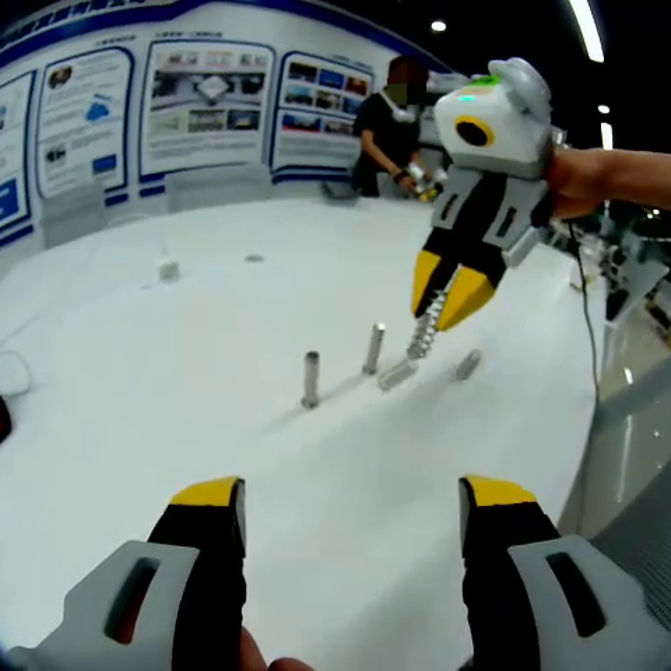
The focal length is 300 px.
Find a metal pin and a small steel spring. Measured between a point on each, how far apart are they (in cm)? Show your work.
Metal pin: at (368, 369), depth ≈ 30.9 cm
Small steel spring: at (424, 332), depth ≈ 20.5 cm
Offset across the image ≈ 4.8 cm
Depth offset = 30.9 - 20.5 = 10.4 cm
Straight-line distance = sqrt(offset across the image^2 + depth offset^2) = sqrt(4.8^2 + 10.4^2) = 11.5 cm
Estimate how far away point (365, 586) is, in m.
0.14
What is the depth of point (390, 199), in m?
1.46
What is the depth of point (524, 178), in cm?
15.5
